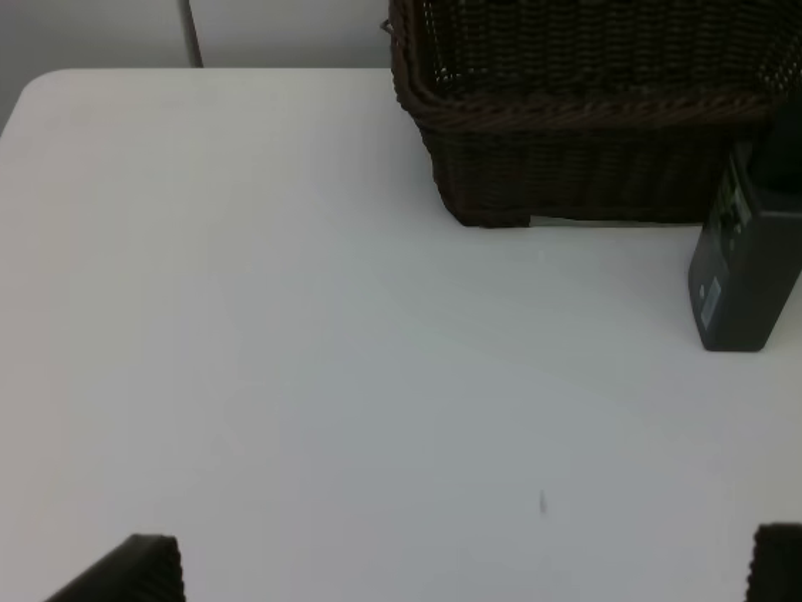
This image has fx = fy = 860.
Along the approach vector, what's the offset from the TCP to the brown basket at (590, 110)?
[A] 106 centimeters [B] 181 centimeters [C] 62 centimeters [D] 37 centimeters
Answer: [D]
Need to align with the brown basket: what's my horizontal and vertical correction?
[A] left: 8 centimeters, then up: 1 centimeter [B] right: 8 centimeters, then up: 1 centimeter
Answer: [B]
